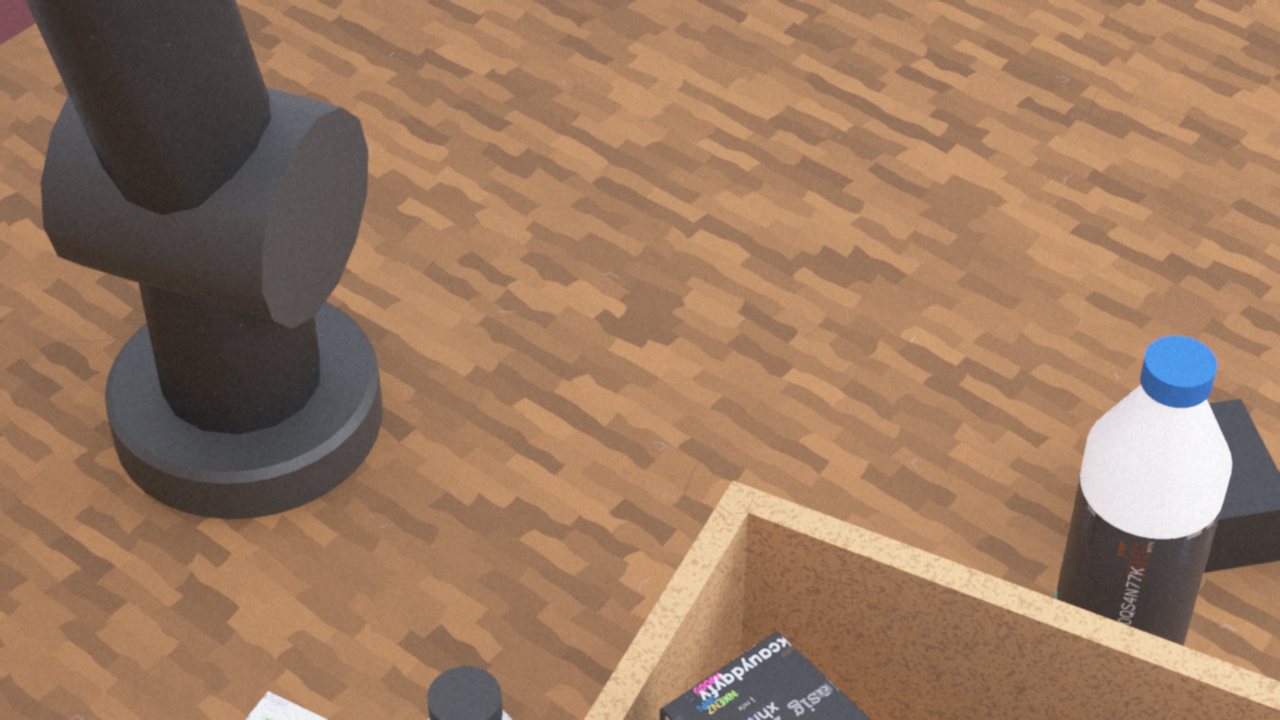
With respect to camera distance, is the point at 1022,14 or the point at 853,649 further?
the point at 1022,14

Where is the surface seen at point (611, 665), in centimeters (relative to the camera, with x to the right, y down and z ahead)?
(-1.3, 14.4, 111.4)

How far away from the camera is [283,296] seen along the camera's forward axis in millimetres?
1080

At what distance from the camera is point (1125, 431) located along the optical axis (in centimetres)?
100.5

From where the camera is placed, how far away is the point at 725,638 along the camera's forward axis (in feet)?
3.47

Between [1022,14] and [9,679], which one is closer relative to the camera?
[9,679]

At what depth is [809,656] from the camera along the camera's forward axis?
1.07 m

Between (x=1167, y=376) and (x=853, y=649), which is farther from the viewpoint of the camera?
(x=853, y=649)

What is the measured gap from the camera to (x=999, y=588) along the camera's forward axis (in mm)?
992

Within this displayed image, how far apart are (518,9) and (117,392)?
409 millimetres

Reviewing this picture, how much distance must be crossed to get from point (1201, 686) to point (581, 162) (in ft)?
1.78

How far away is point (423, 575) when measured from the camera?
1152 mm

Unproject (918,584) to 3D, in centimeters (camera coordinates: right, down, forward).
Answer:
(11.8, 9.5, 100.1)

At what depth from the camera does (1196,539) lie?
1.03 metres

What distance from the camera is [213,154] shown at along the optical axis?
102.9cm

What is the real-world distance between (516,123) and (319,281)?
30.5cm

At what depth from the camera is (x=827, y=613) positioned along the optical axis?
1043mm

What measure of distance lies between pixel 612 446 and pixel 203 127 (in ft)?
0.98

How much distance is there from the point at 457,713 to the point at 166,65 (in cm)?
29.2

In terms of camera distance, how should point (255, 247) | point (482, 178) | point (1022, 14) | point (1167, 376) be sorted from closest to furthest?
1. point (1167, 376)
2. point (255, 247)
3. point (482, 178)
4. point (1022, 14)

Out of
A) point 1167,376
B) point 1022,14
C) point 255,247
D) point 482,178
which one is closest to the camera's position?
point 1167,376

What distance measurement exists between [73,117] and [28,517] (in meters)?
0.22

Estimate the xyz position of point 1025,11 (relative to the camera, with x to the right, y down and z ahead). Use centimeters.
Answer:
(24.0, -21.7, 146.5)
